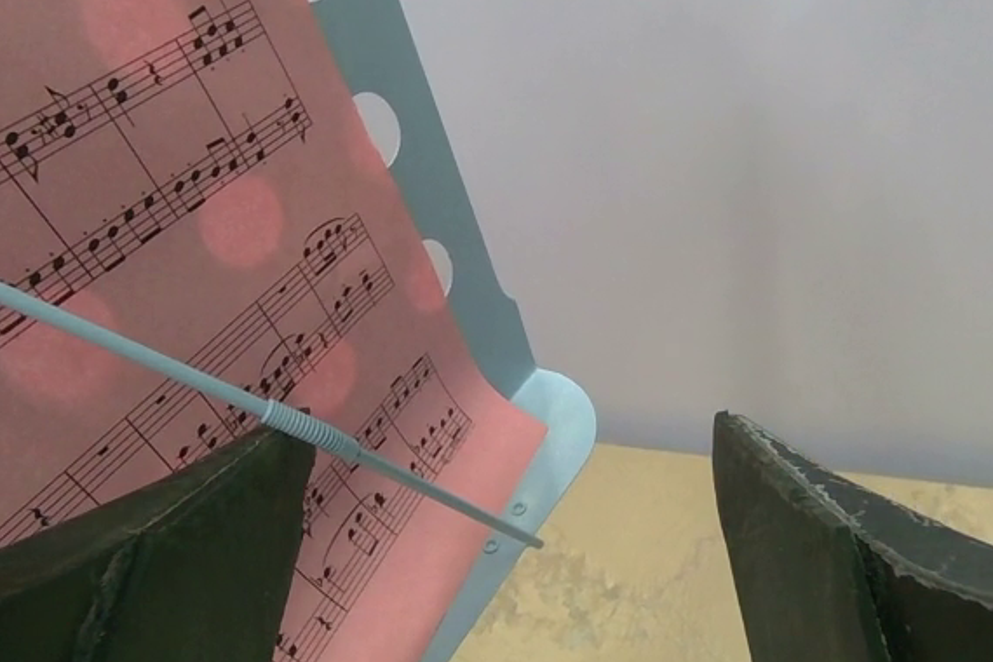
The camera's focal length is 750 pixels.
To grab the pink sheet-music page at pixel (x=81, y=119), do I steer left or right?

Left.

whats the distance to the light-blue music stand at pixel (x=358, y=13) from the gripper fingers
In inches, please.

4.5 inches.

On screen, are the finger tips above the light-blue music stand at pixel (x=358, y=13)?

No.

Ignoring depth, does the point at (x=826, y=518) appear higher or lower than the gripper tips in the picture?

Lower.

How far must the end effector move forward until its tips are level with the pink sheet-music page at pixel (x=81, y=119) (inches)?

1.4 inches.

